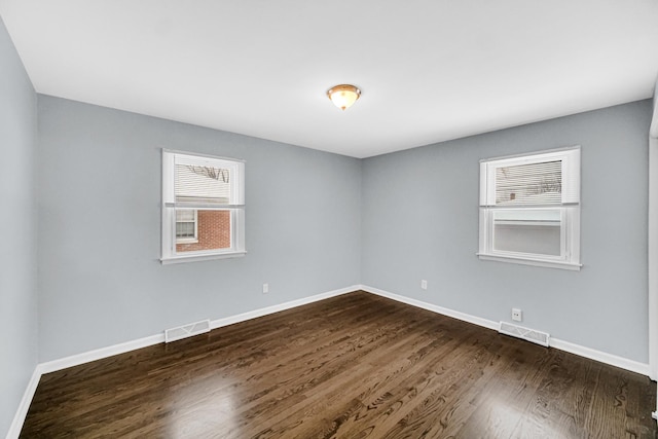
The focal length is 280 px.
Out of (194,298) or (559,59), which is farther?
(194,298)

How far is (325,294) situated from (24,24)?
4.17m

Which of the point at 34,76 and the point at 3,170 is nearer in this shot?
the point at 3,170

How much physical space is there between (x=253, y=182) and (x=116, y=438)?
2763mm

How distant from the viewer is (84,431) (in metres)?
1.79

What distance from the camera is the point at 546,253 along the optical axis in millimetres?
3113

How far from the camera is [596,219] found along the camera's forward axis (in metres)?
2.70

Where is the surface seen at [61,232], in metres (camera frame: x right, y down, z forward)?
(-2.38, 0.12, 2.51)

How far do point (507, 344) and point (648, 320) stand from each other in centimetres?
113

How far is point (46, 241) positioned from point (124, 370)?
1.32 metres

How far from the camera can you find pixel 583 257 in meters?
2.78

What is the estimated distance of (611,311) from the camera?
2637mm

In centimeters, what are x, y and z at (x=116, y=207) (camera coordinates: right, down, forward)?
(-209, -12, 279)

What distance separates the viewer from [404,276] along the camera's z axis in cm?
443

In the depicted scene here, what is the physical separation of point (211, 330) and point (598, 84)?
441cm

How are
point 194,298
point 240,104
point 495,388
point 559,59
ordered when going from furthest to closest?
point 194,298 → point 240,104 → point 495,388 → point 559,59

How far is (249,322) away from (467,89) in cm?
349

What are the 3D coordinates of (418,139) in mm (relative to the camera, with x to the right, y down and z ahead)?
(1228, -1094, 3854)

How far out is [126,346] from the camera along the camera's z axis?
2.83 meters

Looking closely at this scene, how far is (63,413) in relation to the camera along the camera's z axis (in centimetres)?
195

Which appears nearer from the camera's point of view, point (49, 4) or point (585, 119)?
point (49, 4)

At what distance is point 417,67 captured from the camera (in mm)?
2016

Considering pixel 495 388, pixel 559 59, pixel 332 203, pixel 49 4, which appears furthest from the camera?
pixel 332 203
